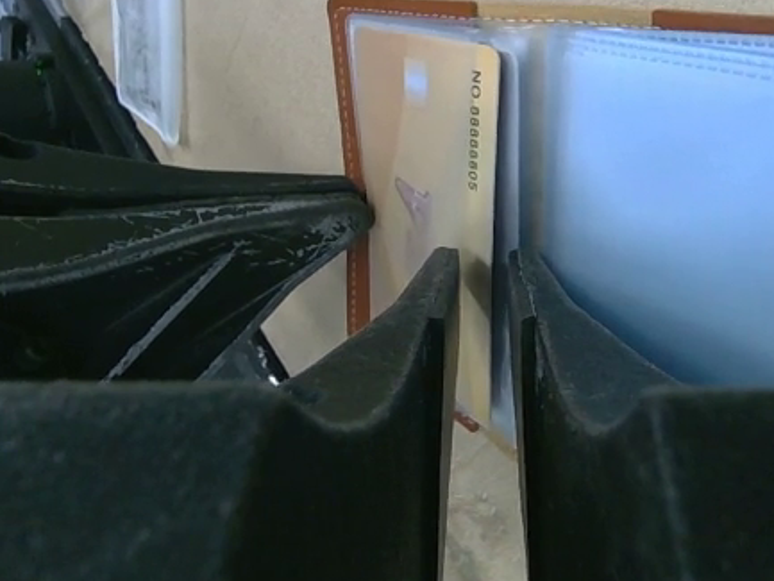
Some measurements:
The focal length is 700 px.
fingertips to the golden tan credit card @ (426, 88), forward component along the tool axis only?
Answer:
The golden tan credit card @ (426, 88) is 3.4 centimeters ahead.
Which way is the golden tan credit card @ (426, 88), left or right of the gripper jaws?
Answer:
Hmm, left.
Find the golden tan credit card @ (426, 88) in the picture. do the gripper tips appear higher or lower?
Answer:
The gripper tips are lower in the picture.
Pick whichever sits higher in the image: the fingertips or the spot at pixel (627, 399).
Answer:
The fingertips are higher in the image.
